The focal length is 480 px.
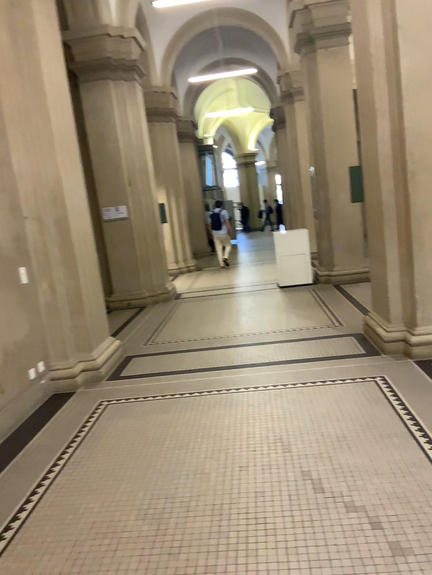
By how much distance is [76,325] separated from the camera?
479cm

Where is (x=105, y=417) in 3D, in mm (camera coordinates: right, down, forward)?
(-871, 1091, 3830)

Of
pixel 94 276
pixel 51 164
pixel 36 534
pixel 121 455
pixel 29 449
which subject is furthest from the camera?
pixel 94 276

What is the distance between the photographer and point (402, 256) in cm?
439

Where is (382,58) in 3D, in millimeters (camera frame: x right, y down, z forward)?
(1445, -1925, 4145)

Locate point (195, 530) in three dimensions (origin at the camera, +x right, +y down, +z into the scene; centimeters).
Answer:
(-9, 122, 235)

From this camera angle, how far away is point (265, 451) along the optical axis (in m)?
3.01

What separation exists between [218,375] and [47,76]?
327cm

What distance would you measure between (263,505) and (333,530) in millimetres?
383

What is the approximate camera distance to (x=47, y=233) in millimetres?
4512

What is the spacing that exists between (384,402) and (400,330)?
45.6 inches

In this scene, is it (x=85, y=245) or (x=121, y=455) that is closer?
(x=121, y=455)

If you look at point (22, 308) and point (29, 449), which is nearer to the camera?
point (29, 449)

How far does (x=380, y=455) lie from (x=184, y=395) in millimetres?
1807

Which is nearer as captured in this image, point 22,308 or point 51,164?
point 22,308

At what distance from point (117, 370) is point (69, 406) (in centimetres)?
86

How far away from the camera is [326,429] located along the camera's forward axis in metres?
3.21

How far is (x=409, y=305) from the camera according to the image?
442 cm

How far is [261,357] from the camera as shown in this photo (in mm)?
4836

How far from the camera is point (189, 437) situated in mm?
3314

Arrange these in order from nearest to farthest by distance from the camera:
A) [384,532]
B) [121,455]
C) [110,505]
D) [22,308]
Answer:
1. [384,532]
2. [110,505]
3. [121,455]
4. [22,308]

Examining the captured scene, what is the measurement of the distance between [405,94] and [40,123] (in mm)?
3258

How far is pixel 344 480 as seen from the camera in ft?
8.54
